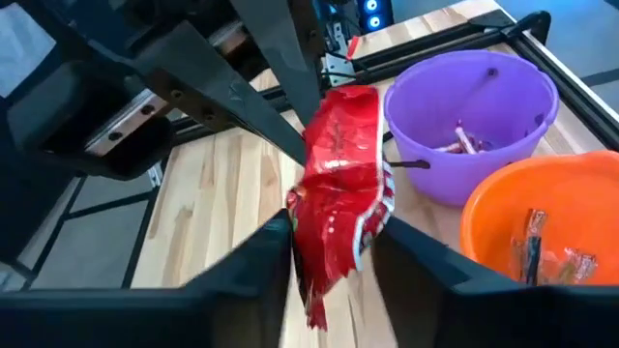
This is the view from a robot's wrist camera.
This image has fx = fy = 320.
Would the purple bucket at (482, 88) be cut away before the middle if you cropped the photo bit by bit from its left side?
No.

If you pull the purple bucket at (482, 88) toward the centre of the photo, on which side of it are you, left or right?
Left.

